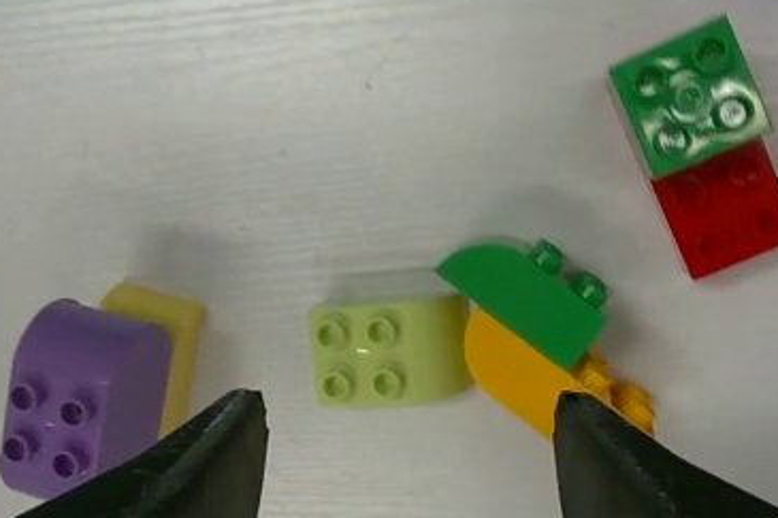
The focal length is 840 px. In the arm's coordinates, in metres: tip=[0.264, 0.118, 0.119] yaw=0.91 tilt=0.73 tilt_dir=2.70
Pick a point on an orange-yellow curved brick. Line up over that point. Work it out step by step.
Orange-yellow curved brick: pixel (506, 365)
Going straight down, the gripper lands at: (474, 319)
Gap right in the picture ≈ 0.009 m
Gap up in the picture ≈ -0.013 m
Picture right, in the arm's axes = (cos(yaw), sin(yaw)) = (cos(0.91), sin(0.91)) = (0.614, 0.790)
Picture up, in the arm's axes = (-sin(yaw), cos(yaw)) = (-0.790, 0.614)
Move = gap right × picture right + gap up × picture up = 0.009 × (0.614, 0.790) + (-0.013) × (-0.790, 0.614) = (0.016, -0.001) m
Target = tip + move = (0.264, 0.118) + (0.016, -0.001) = (0.280, 0.117) m
Distance to move = √(0.016² + (-0.001)²) = 0.016 m
Already lined up (within 0.02 m)? 0.016 < 0.02, so yes
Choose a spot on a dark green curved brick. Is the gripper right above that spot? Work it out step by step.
Dark green curved brick: pixel (553, 305)
Going straight down, the gripper lands at: (474, 319)
Gap right in the picture ≈ 0.022 m
Gap up in the picture ≈ 0.004 m
Picture right, in the arm's axes = (cos(yaw), sin(yaw)) = (cos(0.91), sin(0.91)) = (0.614, 0.790)
Picture up, in the arm's axes = (-sin(yaw), cos(yaw)) = (-0.790, 0.614)
Move = gap right × picture right + gap up × picture up = 0.022 × (0.614, 0.790) + 0.004 × (-0.790, 0.614) = (0.010, 0.020) m
Target = tip + move = (0.264, 0.118) + (0.010, 0.020) = (0.274, 0.138) m
Distance to move = √(0.010² + 0.020²) = 0.022 m
Lined up (within 0.02 m)? 0.022 ≥ 0.02, so no
